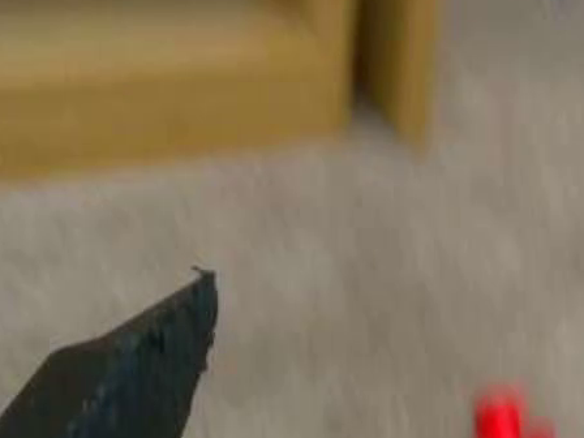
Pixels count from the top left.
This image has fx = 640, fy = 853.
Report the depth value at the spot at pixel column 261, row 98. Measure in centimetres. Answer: It's 86.8 centimetres away.
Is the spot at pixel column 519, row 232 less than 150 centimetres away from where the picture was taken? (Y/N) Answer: Y
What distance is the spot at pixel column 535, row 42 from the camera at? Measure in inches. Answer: I'd estimate 47.2 inches.
